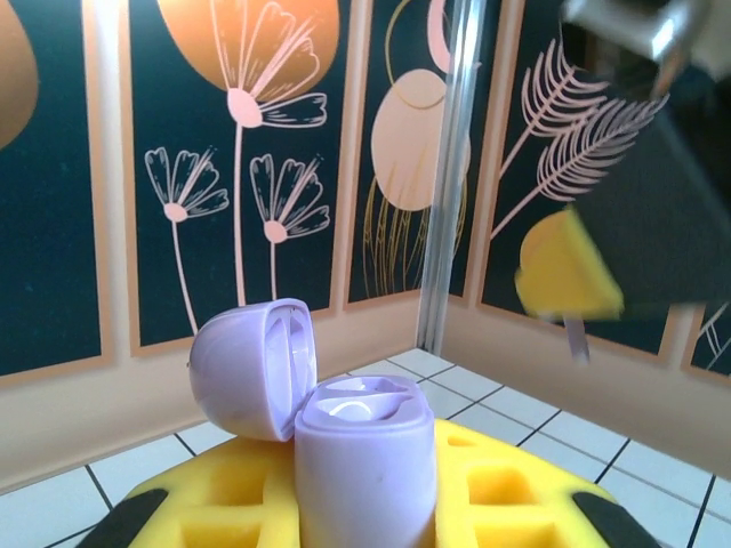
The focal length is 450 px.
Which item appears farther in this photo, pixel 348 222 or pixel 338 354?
pixel 338 354

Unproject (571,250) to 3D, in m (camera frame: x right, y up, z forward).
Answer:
(0.065, 0.008, 0.140)

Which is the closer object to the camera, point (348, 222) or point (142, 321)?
point (142, 321)

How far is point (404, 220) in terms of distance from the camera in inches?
33.77

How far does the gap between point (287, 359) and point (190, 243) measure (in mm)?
535

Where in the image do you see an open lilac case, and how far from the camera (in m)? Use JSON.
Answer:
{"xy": [366, 462], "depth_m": 0.056}

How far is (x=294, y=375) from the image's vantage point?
82 millimetres

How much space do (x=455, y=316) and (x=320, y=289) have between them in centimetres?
33.0

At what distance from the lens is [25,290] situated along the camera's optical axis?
1.495ft

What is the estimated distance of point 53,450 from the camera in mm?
504

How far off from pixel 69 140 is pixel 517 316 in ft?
2.409

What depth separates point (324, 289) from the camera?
75.0 cm

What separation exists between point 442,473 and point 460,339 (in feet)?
2.914

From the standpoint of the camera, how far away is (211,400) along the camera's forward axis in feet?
0.209

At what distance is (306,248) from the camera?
27.69 inches

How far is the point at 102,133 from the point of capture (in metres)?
0.473

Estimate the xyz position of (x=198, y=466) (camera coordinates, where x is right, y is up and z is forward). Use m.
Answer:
(-0.026, -0.029, 0.069)

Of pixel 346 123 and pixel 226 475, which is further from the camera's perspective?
pixel 346 123
